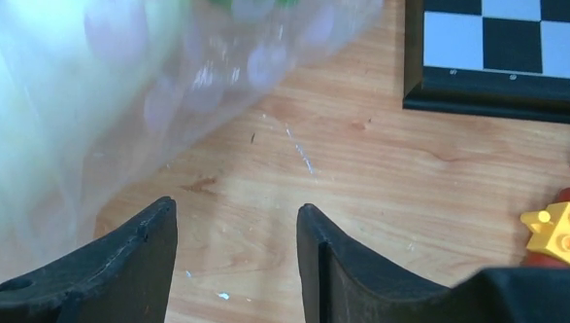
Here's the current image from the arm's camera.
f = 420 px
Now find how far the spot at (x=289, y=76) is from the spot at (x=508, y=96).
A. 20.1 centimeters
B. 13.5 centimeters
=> B
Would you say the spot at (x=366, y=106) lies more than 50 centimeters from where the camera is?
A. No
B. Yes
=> A
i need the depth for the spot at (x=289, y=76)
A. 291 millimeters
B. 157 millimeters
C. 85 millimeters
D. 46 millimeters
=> A
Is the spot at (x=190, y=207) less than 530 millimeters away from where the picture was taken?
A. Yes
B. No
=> A
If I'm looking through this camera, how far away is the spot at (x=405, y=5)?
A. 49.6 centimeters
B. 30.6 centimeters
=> B
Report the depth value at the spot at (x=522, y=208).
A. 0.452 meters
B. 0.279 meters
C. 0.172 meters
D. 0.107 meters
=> B
